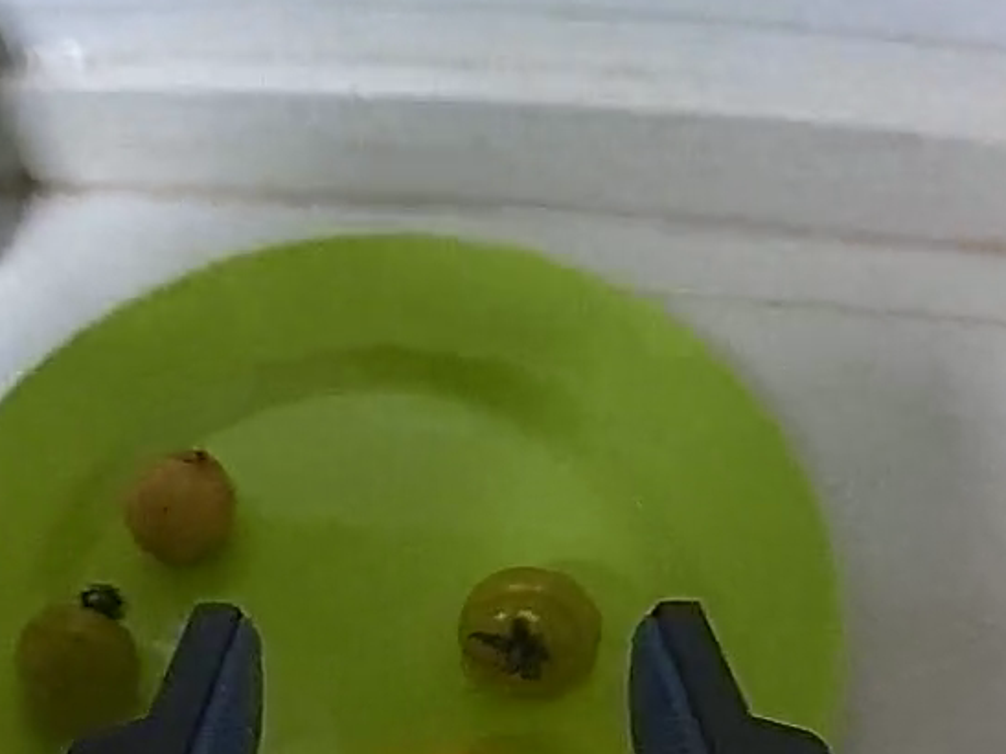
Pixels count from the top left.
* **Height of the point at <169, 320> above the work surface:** 1.9 centimeters.
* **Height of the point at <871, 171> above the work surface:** 2.7 centimeters.
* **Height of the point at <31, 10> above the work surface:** 6.2 centimeters.
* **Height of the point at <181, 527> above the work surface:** 2.1 centimeters.
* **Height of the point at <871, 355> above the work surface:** 0.0 centimeters.
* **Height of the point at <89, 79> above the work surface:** 4.3 centimeters.
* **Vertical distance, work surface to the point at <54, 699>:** 1.9 centimeters.
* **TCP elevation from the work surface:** 11.7 centimeters.
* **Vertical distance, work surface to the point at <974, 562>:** 0.0 centimeters.
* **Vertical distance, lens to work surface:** 23.8 centimeters.
